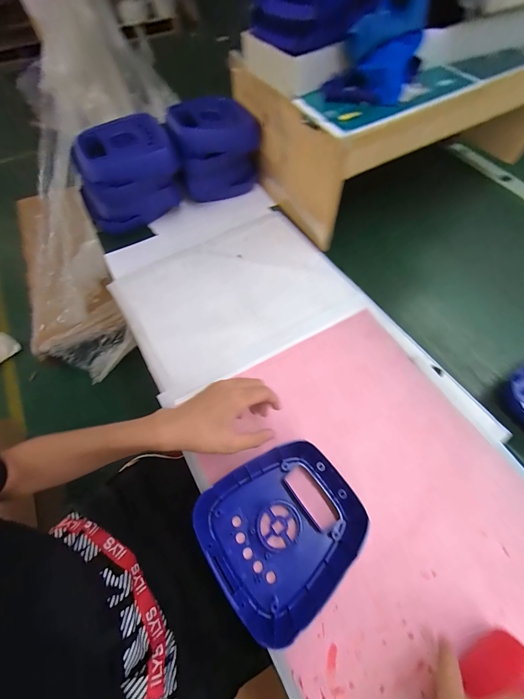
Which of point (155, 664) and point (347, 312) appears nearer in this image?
point (155, 664)

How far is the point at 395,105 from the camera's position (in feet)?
1.533

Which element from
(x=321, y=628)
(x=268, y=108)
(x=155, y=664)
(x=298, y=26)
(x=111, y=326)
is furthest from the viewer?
(x=111, y=326)

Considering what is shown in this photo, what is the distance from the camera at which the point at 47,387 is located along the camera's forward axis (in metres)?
1.226

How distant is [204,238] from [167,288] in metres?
0.162

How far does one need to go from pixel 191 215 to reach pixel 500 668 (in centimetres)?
80.8

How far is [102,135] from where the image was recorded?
53.2 centimetres

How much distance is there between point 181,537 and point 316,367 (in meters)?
0.377

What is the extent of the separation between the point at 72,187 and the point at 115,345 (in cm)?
89.6

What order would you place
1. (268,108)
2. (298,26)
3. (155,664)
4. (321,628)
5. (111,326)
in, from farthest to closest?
(111,326) → (268,108) → (298,26) → (155,664) → (321,628)

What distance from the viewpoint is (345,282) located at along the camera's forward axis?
55.5 cm

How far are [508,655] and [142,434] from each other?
1.395ft

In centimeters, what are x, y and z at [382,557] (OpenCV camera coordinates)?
(14.9, 25.7, 35.8)

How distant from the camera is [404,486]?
0.402 meters

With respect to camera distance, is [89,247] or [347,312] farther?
[89,247]

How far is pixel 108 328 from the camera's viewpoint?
4.078 feet

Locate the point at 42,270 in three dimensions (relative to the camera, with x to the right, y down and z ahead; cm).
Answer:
(-93.1, -33.5, 123.0)

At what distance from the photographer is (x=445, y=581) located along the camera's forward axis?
33.9 centimetres

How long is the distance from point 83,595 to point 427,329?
1.169m

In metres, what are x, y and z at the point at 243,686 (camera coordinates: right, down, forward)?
(-0.043, 0.764, 0.658)

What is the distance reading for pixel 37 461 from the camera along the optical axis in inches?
13.60

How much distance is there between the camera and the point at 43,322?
4.116ft

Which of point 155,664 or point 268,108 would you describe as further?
point 268,108
